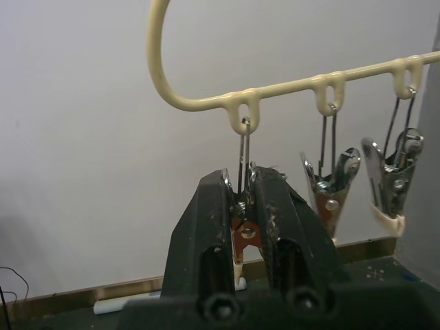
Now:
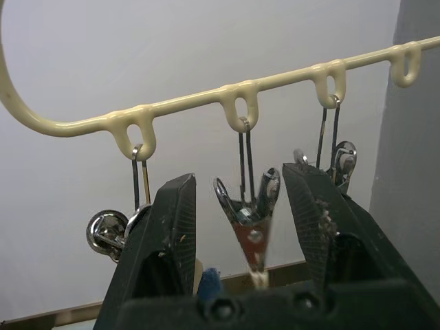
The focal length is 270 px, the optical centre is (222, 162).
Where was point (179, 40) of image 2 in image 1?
[215, 31]
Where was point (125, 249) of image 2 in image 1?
on the gripper
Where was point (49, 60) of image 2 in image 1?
[94, 56]
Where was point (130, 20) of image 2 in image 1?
[170, 14]
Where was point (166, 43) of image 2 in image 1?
[203, 35]
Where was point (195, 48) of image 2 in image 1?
[231, 39]
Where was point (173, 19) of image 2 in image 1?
[210, 11]
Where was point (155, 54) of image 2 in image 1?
[192, 46]
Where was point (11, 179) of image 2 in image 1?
[61, 167]
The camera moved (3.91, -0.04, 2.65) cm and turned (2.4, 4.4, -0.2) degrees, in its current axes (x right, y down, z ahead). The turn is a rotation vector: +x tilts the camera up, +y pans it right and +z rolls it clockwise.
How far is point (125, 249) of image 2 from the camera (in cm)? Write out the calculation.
In image 1: it moves with the camera, so can't triangulate
Estimated depth: about 6.7 cm
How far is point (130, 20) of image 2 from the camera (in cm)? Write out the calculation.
In image 1: (170, 14)
Lens distortion: small
With the camera's turn undone = (170, 14) rotated by (-2.4, -4.4, 0.2) degrees = (150, 26)
Shift in x = 150 - 130 = 20 px
Pixels from centre = 150 - 222 = -72 px
Depth = (focal length * move right - pixels from centre * move ahead) / shift = (270 * 3.91 - (-72) * 2.65) / 20 = (1055.7 - (-190.8)) / 20 = 1246.5 / 20 = 62.3 cm
